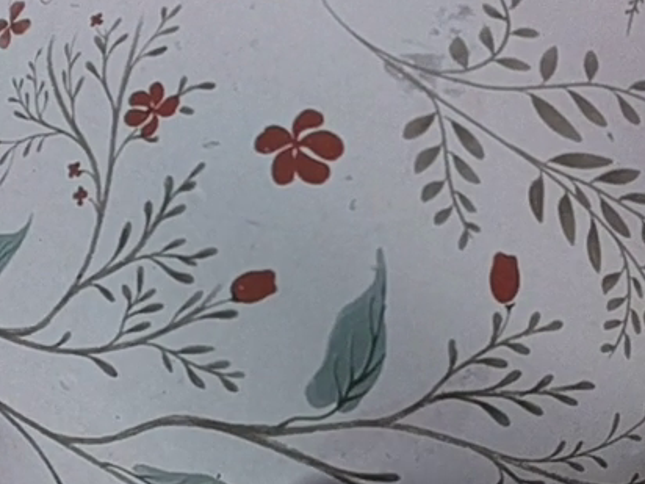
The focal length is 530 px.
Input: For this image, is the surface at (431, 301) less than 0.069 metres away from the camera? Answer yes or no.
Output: No.
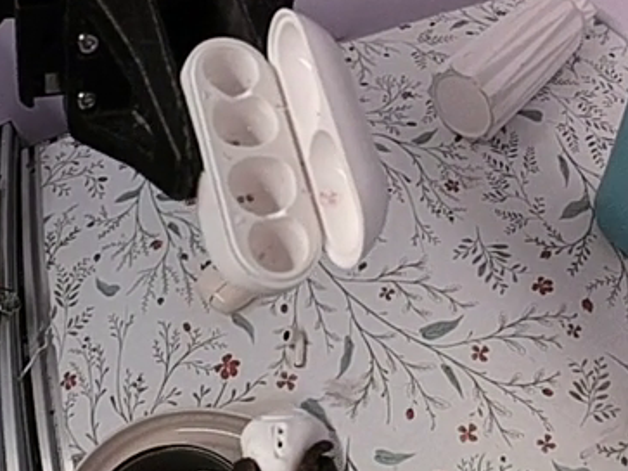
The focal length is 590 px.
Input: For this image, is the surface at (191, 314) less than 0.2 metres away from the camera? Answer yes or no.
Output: No.
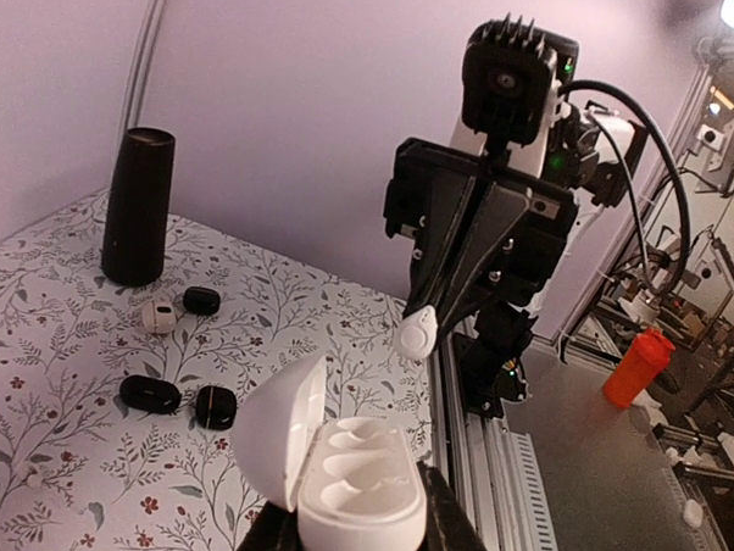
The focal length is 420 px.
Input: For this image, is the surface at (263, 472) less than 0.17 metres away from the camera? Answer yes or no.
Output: Yes.
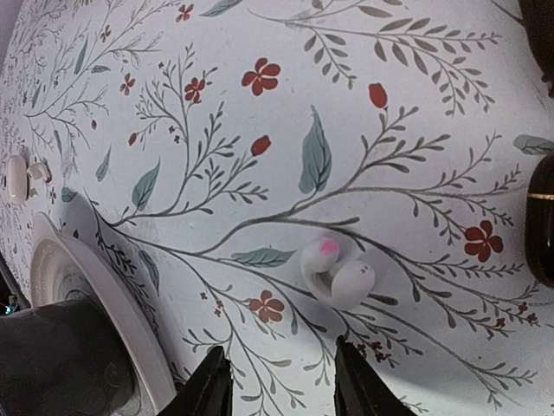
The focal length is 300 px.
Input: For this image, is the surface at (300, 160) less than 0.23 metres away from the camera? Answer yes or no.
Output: Yes.
